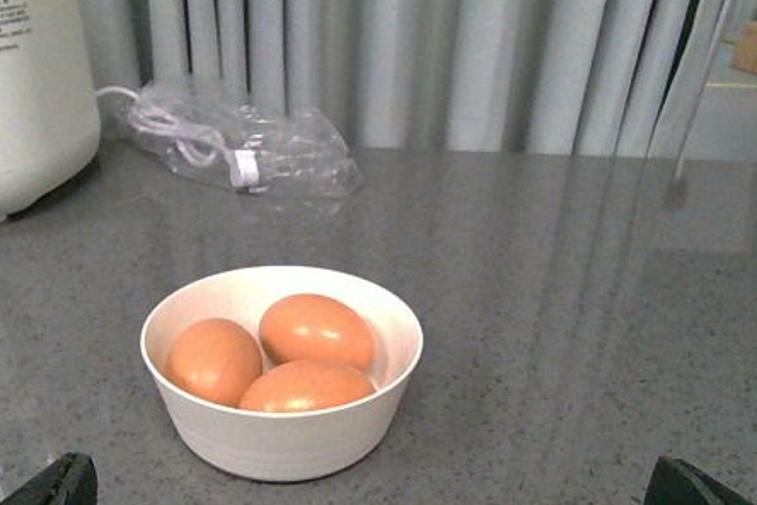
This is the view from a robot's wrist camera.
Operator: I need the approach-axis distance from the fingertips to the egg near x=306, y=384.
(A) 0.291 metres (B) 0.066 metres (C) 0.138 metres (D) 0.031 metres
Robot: C
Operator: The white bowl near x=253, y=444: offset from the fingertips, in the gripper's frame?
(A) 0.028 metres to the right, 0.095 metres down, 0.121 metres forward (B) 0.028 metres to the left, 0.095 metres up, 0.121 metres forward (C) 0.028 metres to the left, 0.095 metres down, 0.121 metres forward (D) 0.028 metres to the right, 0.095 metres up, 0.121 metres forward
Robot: C
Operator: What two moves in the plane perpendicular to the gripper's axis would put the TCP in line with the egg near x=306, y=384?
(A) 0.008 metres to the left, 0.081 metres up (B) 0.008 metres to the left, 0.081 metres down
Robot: B
